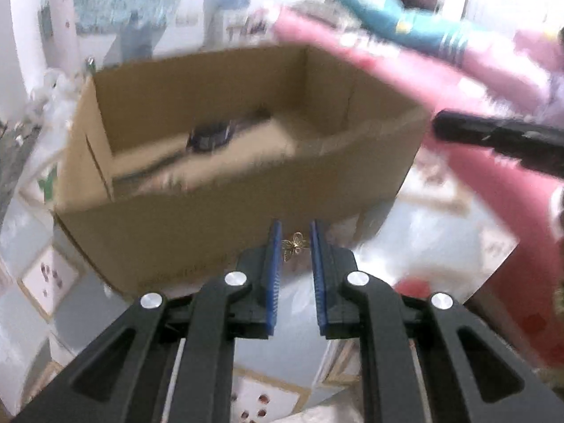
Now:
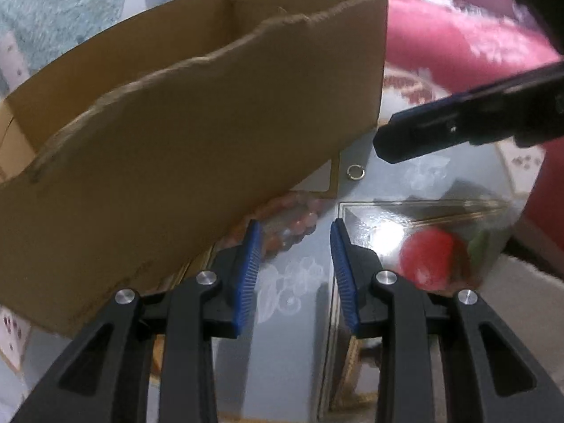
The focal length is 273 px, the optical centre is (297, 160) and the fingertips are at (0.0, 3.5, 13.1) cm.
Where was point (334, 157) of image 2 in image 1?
[361, 214]
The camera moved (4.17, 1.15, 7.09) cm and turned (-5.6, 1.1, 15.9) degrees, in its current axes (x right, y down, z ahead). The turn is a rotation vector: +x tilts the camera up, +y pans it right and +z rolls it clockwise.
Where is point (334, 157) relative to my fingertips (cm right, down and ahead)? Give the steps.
In image 1: (361, 214)
Lens distortion: too large to triangulate
Estimated depth ~ 20.4 cm
Right of the camera = (x - centre x) * depth / focal length = (334 - 297) * 20.4 / 273 = 2.8 cm
Down from the camera = (y - centre y) * depth / focal length = (157 - 160) * 20.4 / 273 = -0.2 cm
Offset = (right, down, depth) - fingertips = (2.8, -0.2, 20.4) - (0.0, 3.5, 13.1) = (2.8, -3.7, 7.3) cm
Would closing now pinch that exact spot? no
